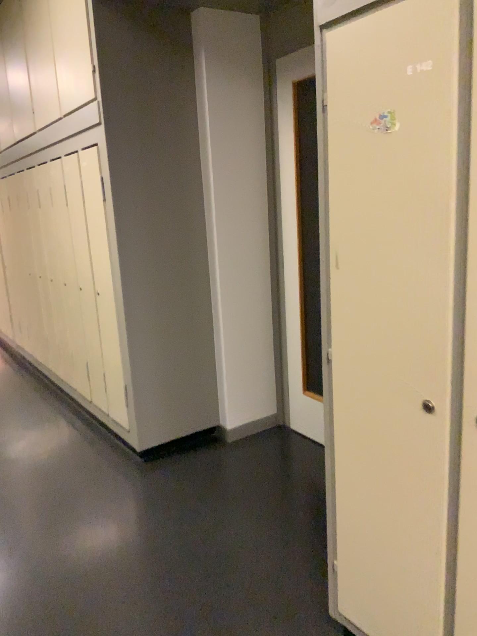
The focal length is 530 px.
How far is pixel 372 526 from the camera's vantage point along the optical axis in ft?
4.87

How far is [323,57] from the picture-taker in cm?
137

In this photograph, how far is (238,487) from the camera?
107 inches

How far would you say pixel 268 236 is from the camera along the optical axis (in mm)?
3166

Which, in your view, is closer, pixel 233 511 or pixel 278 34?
pixel 233 511

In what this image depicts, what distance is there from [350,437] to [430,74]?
95cm

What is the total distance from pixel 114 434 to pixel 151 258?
1.23 metres

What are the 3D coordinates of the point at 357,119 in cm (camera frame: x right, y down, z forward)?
(30, -47, 131)

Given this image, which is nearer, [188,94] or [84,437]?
[188,94]

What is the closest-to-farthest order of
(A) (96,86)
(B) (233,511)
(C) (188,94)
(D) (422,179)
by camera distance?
(D) (422,179) < (B) (233,511) < (A) (96,86) < (C) (188,94)

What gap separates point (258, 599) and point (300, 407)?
1364mm

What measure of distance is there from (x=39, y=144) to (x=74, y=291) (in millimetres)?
1019

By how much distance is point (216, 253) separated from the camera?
304 centimetres

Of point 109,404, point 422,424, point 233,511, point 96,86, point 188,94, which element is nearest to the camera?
point 422,424

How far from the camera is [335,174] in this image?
1411 millimetres

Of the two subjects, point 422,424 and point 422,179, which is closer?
point 422,179

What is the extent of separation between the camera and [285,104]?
288 cm

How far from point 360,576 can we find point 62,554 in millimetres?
1311

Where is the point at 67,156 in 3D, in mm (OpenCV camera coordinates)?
(-1041, -944, 3244)

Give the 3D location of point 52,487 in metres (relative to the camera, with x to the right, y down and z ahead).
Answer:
(-0.98, 0.93, 2.80)

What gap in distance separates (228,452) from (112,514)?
81 centimetres

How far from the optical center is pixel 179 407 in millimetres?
3133

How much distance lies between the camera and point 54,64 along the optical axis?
313 centimetres
